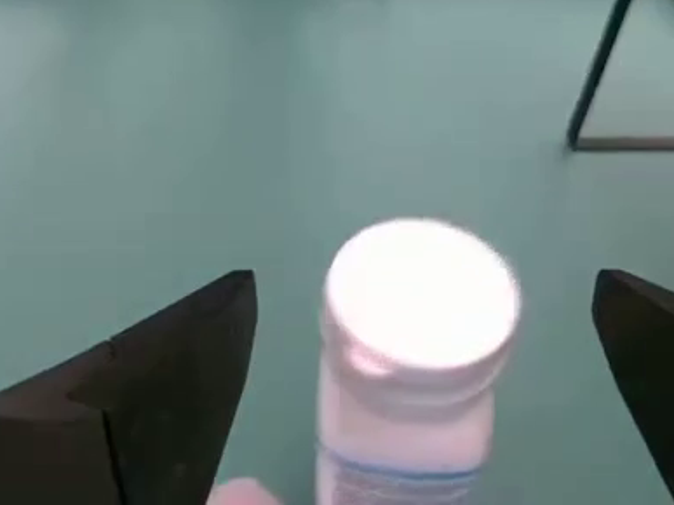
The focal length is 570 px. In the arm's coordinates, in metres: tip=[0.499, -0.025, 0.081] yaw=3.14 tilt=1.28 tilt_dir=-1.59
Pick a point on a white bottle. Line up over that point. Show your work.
White bottle: pixel (413, 349)
Spot straight below the gripper: (423, 294)
Offset right in the picture ≈ -0.002 m
Offset up in the picture ≈ -0.011 m
Picture right, in the arm's axes = (cos(yaw), sin(yaw)) = (cos(3.14), sin(3.14)) = (-1.000, 0.002)
Picture up, in the arm's axes = (-sin(yaw), cos(yaw)) = (-0.002, -1.000)
Move = offset right * picture right + offset up * picture up = -0.002 * (-1.000, 0.002) + (-0.011) * (-0.002, -1.000) = (0.002, 0.011) m
New position = tip + move = (0.499, -0.025) + (0.002, 0.011) = (0.501, -0.014) m
Length of the move = sqrt(0.002^2 + 0.011^2) = 0.011 m
Lined up before the move (within 0.02 m)? 0.011 < 0.02, so yes
